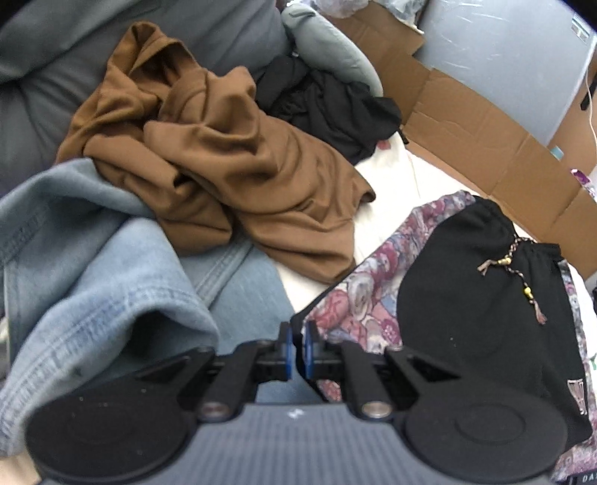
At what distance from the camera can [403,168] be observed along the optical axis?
1.421 feet

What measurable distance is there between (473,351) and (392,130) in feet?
1.146

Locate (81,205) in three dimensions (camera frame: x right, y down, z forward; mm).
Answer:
(-164, -43, 157)

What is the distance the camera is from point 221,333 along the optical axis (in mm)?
209

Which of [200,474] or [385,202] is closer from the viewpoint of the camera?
[200,474]

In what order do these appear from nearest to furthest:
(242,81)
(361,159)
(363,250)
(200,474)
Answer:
(200,474)
(242,81)
(363,250)
(361,159)

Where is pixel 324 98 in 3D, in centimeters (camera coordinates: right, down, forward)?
(3.9, -25.2, 37.1)

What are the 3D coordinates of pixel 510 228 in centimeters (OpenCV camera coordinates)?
(39.3, -6.3, 40.1)

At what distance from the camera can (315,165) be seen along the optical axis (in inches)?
11.86

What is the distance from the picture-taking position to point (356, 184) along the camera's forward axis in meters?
0.322

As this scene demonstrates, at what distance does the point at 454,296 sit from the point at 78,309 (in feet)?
1.156

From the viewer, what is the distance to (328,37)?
0.337m

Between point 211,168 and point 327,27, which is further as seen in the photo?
point 327,27

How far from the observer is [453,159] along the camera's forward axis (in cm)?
58.8

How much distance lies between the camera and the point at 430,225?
13.21 inches

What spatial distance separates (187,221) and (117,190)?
65 mm

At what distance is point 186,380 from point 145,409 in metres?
0.017

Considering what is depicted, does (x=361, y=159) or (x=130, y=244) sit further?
(x=361, y=159)

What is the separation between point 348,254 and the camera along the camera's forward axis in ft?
0.820

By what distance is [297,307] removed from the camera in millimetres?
242

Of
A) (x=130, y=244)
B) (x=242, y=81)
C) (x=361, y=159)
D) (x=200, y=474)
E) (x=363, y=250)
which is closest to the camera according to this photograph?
(x=200, y=474)

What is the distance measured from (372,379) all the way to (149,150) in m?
0.210

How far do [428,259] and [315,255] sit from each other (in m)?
0.158
